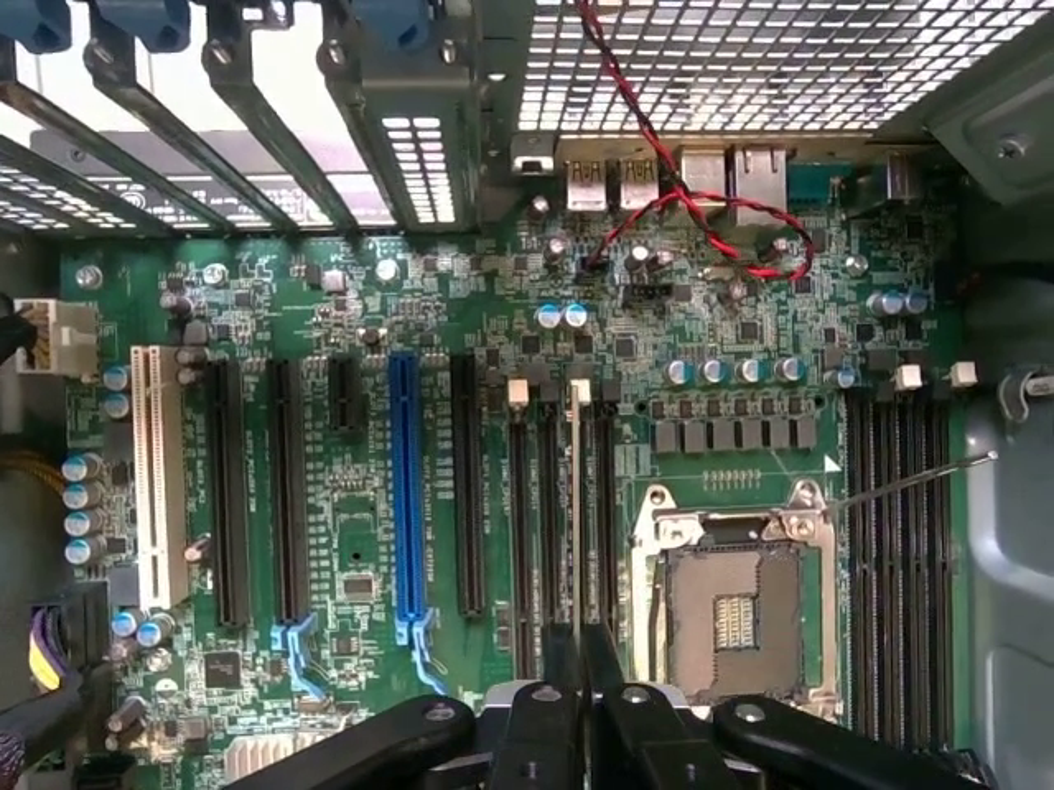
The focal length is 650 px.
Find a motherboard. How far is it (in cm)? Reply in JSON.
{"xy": [368, 460], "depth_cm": 22.7}
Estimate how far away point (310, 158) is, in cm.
15.7
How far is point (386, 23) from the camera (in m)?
0.110
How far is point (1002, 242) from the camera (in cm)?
22.2
